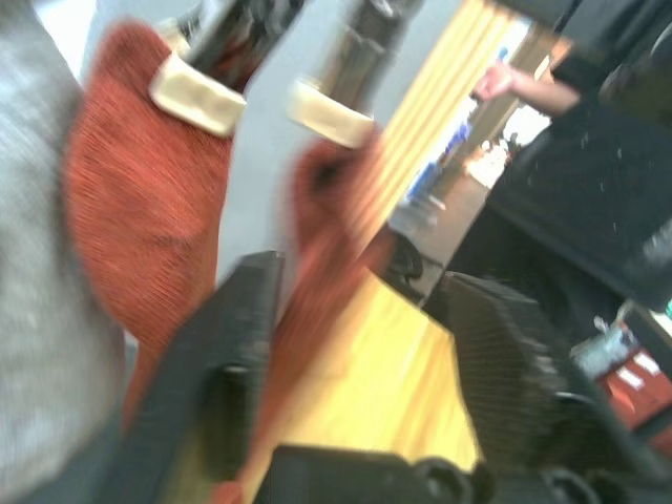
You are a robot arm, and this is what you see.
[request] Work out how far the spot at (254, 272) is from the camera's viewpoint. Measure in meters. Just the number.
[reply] 0.087
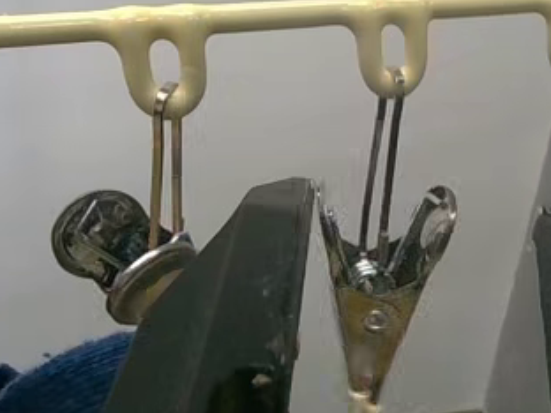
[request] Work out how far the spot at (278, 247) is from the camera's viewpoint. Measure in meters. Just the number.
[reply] 0.080
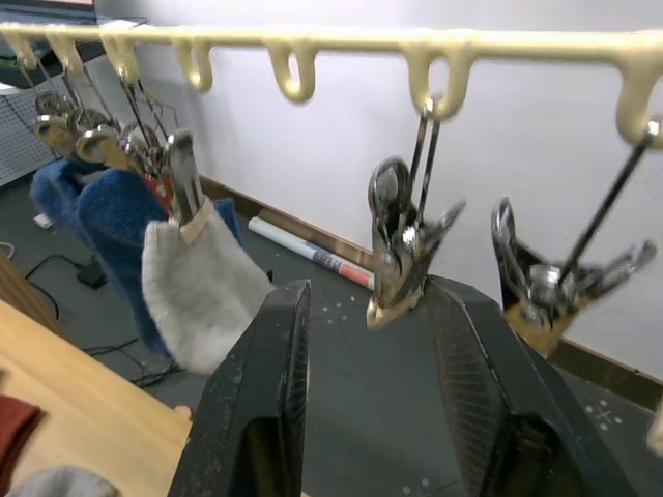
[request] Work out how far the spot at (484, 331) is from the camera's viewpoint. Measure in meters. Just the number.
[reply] 0.073
